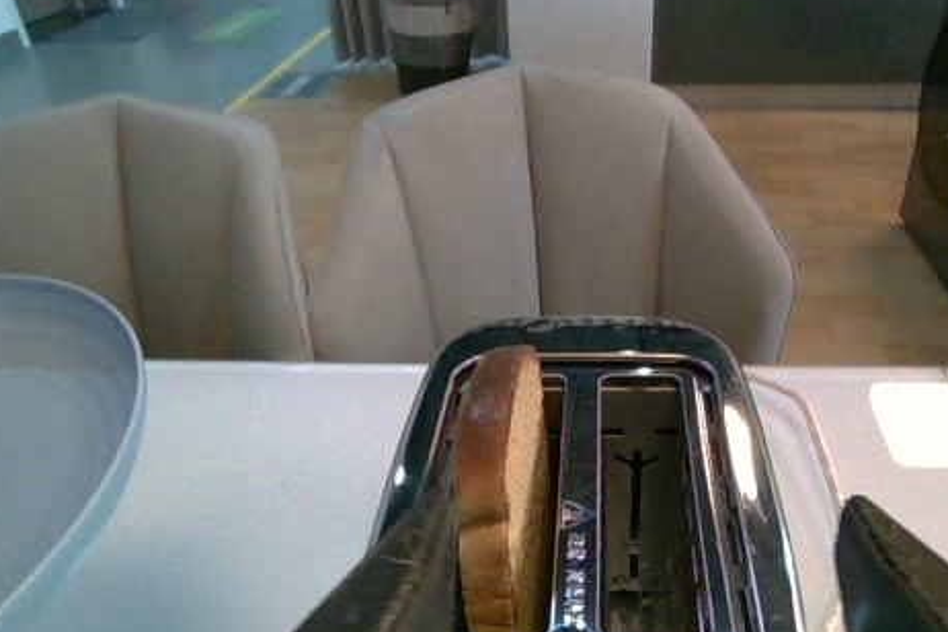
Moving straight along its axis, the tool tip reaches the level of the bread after 14.1 centimeters.
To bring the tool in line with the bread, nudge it left.
